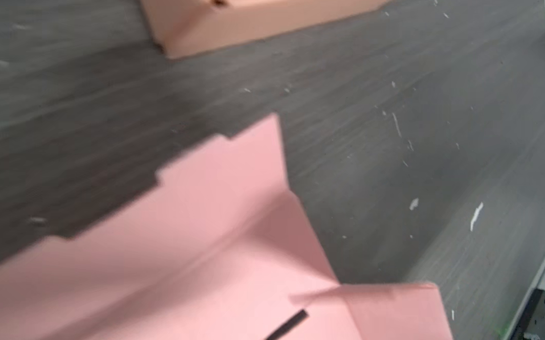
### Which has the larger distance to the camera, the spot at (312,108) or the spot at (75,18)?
The spot at (312,108).

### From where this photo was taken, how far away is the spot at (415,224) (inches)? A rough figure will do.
10 inches.

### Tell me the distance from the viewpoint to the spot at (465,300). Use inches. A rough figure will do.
12 inches.

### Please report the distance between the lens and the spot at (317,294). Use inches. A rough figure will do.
6 inches.

